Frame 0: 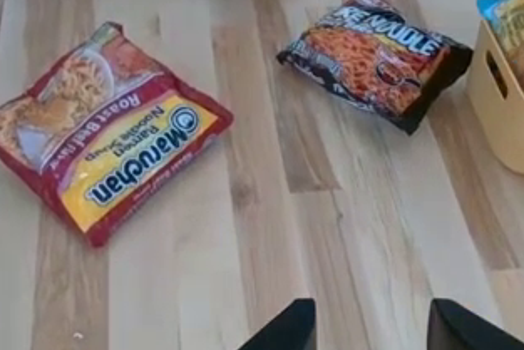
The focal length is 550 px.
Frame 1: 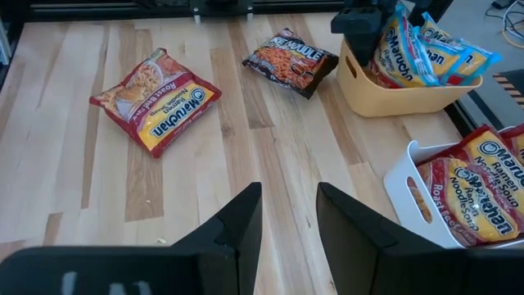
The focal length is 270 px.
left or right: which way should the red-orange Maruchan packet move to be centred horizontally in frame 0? right
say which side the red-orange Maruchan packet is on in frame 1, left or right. left
